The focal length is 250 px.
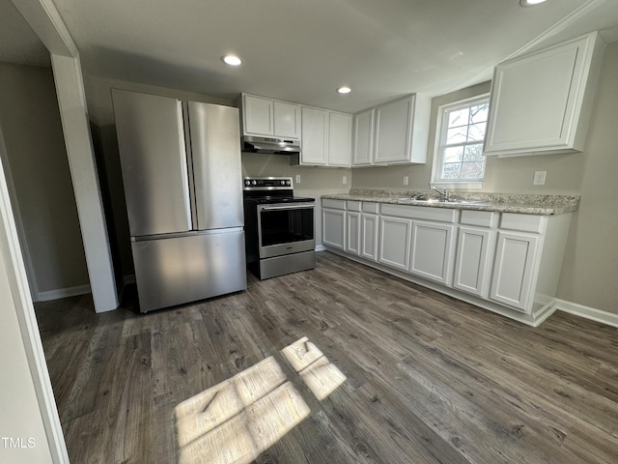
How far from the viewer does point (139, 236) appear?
6.86ft

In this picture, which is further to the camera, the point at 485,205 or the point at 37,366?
the point at 485,205

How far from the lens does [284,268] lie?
10.2 feet

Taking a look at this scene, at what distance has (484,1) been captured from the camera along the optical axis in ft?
4.87

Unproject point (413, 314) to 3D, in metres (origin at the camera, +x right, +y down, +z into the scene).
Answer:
(0.91, 0.72, 2.20)

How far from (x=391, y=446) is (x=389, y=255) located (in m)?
2.14

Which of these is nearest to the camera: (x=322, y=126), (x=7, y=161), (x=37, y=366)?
(x=37, y=366)

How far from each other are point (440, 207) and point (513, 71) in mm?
1234

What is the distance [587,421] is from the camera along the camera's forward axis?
1.23 m

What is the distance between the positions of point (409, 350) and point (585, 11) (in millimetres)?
2425

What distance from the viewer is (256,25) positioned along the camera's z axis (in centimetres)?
172

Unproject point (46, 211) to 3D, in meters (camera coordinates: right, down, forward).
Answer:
(-2.53, -0.20, 2.44)

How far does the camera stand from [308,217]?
10.8 ft

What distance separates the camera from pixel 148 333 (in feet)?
6.38

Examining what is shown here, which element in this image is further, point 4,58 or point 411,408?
point 4,58

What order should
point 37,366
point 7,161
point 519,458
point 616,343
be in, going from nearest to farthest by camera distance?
point 37,366
point 519,458
point 616,343
point 7,161

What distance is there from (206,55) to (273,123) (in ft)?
3.71

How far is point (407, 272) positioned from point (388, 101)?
2.18 metres

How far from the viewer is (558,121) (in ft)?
6.29

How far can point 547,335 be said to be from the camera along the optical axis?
1901 mm

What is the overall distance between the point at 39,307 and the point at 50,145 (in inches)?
59.9

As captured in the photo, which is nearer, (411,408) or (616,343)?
(411,408)

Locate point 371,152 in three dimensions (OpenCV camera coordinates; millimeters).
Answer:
(891, -1139, 3611)
